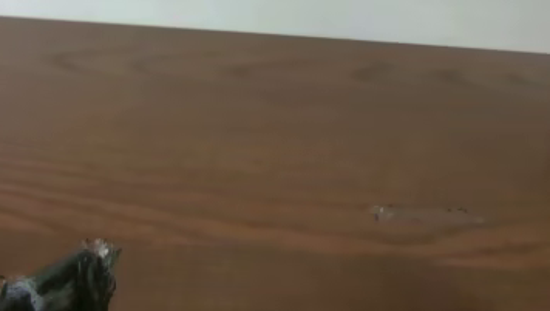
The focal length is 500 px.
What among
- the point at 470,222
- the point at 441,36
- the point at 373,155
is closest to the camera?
the point at 470,222

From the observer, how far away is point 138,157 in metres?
0.42

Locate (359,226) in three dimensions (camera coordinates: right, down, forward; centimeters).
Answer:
(5.9, 4.9, 34.6)

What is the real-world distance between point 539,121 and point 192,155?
12.59 inches

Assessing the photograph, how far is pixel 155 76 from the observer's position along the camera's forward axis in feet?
1.75

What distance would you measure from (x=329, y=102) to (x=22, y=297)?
16.36 inches

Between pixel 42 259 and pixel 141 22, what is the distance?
1.263 ft

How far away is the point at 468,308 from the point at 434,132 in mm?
189

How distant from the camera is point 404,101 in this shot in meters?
0.48

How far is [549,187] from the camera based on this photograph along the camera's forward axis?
0.37m

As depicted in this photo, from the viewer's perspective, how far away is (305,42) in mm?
600

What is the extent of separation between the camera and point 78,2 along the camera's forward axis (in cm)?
64.5

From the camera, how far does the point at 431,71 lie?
53.1 centimetres

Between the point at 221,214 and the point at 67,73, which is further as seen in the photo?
the point at 67,73

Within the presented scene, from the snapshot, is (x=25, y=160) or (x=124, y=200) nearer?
(x=124, y=200)

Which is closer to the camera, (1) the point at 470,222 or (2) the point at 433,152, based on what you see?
(1) the point at 470,222

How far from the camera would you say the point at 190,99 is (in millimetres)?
494

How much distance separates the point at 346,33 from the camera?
1.974 feet

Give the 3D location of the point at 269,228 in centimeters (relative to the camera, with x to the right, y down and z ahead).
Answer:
(-0.2, 4.9, 35.0)

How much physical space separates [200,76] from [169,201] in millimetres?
194

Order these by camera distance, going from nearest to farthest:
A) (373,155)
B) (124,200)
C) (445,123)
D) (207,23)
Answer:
1. (124,200)
2. (373,155)
3. (445,123)
4. (207,23)

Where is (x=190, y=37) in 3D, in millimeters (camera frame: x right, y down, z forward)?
(-99, -141, 611)

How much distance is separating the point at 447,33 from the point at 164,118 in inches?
13.56
